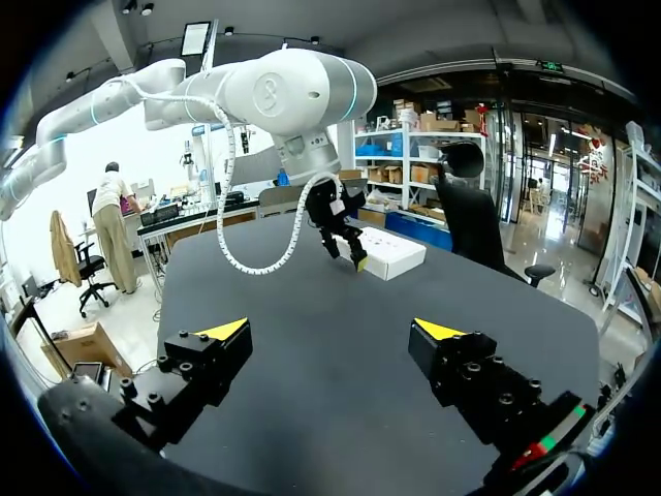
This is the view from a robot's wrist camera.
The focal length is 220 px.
The spot at x=436, y=264 is at a depth of 482 millimeters.
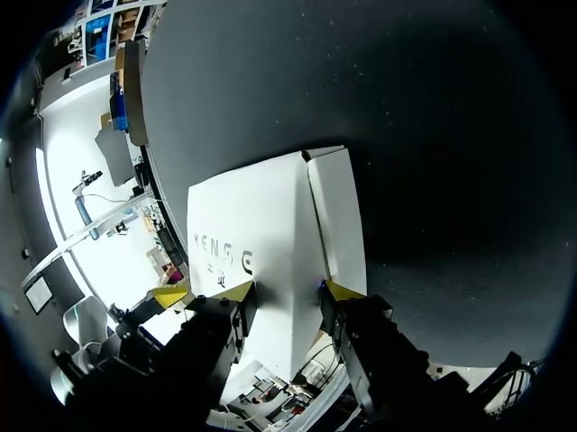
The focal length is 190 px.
The spot at x=298, y=285 is at a depth of 98 millimeters.
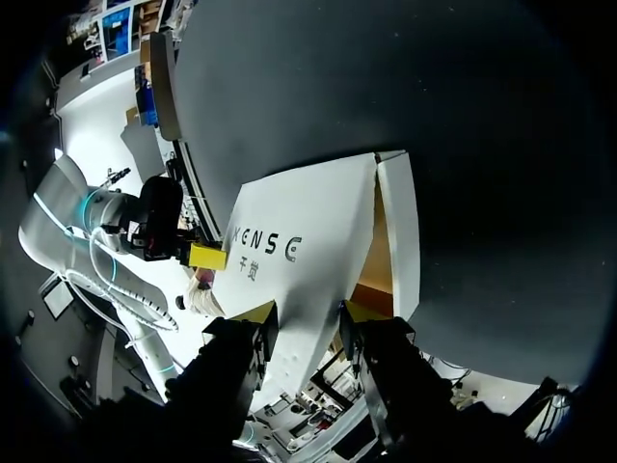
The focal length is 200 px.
The spot at x=251, y=221 is at a depth of 195 millimeters.
